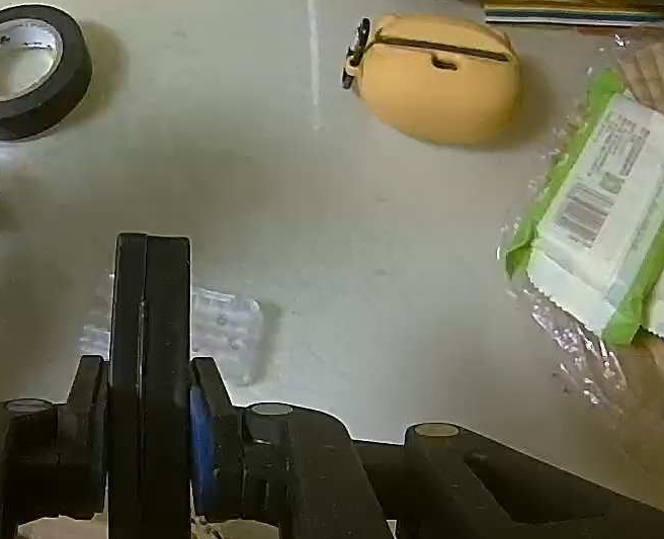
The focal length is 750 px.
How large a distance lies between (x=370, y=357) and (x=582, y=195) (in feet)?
0.326

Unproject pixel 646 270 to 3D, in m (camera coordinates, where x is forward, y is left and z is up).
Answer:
(0.258, -0.114, -0.003)

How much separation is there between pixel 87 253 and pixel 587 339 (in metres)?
0.200

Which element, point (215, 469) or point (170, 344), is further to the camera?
point (170, 344)

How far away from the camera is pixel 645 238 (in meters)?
0.262

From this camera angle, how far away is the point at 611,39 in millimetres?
356

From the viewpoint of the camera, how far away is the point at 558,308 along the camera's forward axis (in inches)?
10.73

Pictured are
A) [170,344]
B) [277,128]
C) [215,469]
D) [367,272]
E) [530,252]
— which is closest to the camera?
[215,469]

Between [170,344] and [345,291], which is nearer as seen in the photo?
[170,344]

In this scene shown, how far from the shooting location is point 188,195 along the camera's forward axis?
31.4 centimetres

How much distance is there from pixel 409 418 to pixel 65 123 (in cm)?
20.1

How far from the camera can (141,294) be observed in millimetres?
131

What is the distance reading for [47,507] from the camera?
9.0cm

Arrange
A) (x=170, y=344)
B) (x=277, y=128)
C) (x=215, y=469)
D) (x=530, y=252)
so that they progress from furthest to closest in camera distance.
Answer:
(x=277, y=128), (x=530, y=252), (x=170, y=344), (x=215, y=469)

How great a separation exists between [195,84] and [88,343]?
131mm

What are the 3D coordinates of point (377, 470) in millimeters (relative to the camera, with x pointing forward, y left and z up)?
(91, -6, -25)

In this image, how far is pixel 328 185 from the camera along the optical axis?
0.317 metres

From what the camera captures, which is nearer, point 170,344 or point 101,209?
point 170,344

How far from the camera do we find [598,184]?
274 mm

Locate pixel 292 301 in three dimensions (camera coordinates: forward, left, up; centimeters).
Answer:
(29.5, 1.5, -1.3)

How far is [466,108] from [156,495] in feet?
0.724

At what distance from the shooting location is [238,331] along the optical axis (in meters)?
0.289

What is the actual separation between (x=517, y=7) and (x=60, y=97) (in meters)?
0.226
